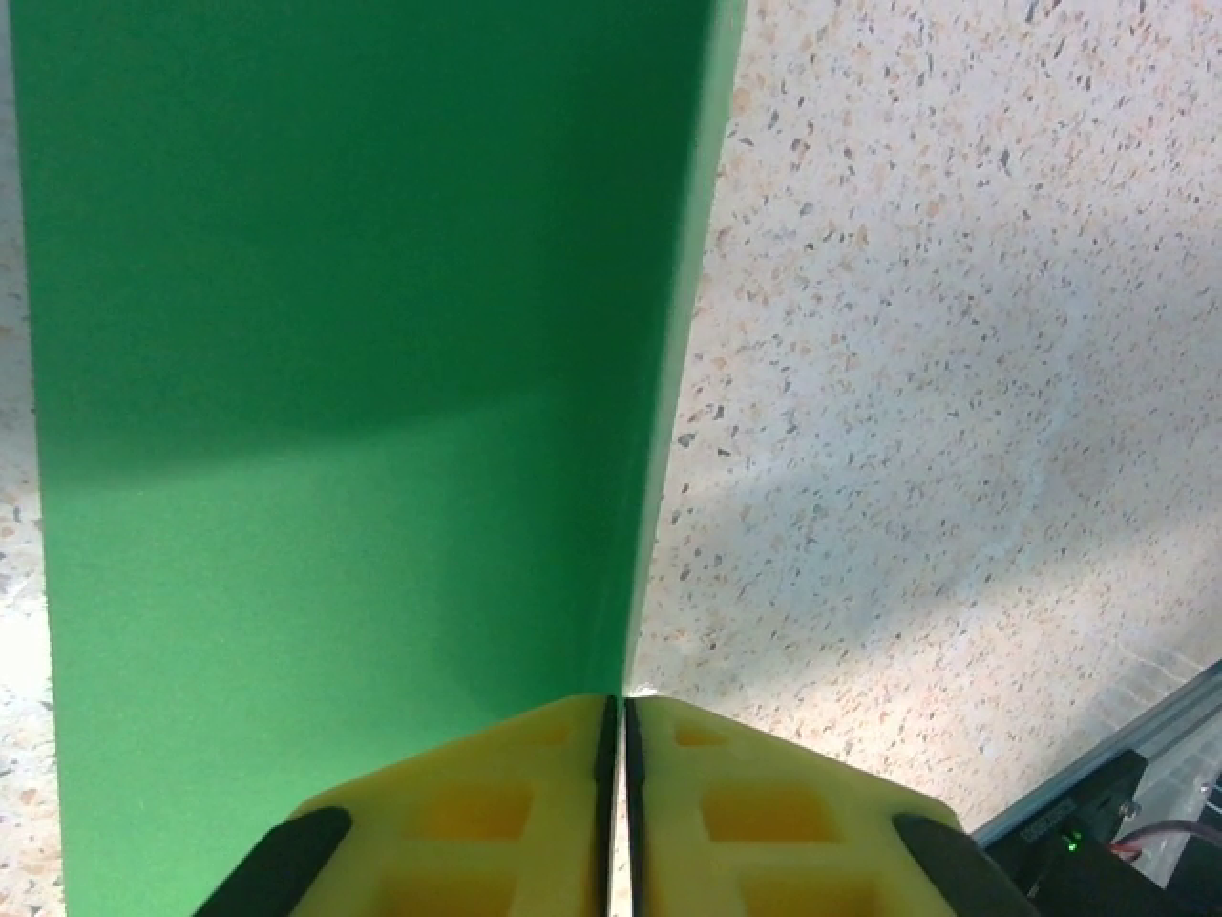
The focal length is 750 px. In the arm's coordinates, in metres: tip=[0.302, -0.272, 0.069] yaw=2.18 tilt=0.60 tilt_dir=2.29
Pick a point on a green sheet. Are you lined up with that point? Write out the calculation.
Green sheet: at (367, 253)
Going straight down, the gripper lands at: (450, 542)
Gap right in the image ≈ -0.009 m
Gap up in the image ≈ 0.052 m
Image right, in the arm's axes = (cos(yaw), sin(yaw)) = (cos(2.18), sin(2.18)) = (-0.572, 0.820)
Image up, in the arm's axes = (-sin(yaw), cos(yaw)) = (-0.820, -0.572)
Move = gap right × image right + gap up × image up = -0.009 × (-0.572, 0.820) + 0.052 × (-0.820, -0.572) = (-0.037, -0.037) m
Goal = tip + move = (0.302, -0.272) + (-0.037, -0.037) = (0.265, -0.309) m
Distance to move = √((-0.037)² + (-0.037)²) = 0.052 m
Lined up (within 0.02 m)? 0.052 ≥ 0.02, so no
